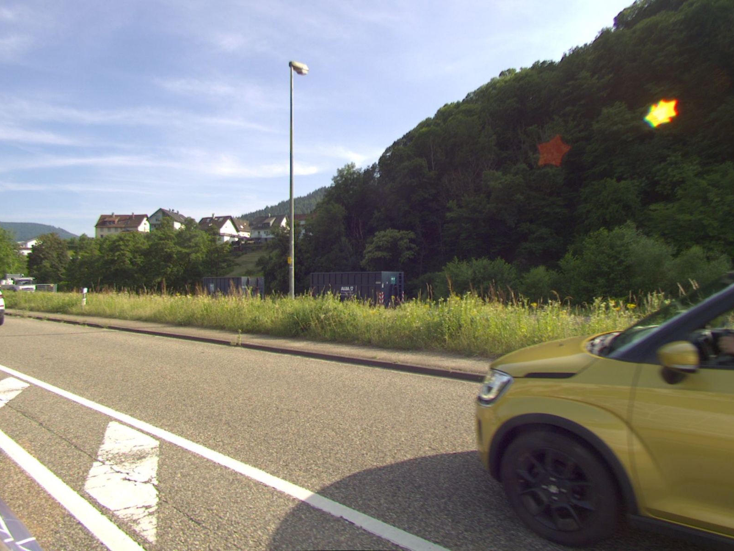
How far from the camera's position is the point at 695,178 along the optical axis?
201 ft

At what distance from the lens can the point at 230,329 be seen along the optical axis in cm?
1228

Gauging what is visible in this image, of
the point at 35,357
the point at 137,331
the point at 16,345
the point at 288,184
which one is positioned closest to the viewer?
the point at 35,357

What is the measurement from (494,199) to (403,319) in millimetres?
71634

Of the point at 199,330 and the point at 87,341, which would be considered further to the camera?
the point at 199,330

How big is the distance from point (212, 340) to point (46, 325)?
33.7 feet

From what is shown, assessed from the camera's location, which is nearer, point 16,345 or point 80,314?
point 16,345

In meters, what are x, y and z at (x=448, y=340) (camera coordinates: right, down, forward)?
(1.48, 1.15, 8.36)

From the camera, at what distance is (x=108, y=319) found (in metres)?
17.1

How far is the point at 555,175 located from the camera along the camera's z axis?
8067 cm

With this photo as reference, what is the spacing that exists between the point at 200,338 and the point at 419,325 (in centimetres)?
523

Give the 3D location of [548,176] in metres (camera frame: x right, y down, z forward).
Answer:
(29.58, -15.81, 75.87)

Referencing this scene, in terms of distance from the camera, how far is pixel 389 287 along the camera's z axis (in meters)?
31.2

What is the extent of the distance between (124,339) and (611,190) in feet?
239

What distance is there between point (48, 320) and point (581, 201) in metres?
79.7

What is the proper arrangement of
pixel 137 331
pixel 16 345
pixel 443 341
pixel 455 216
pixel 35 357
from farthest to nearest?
pixel 455 216, pixel 137 331, pixel 16 345, pixel 35 357, pixel 443 341

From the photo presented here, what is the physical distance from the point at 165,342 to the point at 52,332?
5996mm

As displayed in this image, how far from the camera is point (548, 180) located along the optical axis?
7593cm

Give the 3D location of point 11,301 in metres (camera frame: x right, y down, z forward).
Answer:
(-11.52, 0.83, 14.44)

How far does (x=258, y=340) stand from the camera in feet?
32.9

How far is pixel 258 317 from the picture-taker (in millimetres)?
11835

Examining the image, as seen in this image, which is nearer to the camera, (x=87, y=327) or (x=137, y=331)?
(x=137, y=331)

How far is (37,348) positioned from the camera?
10.2 m
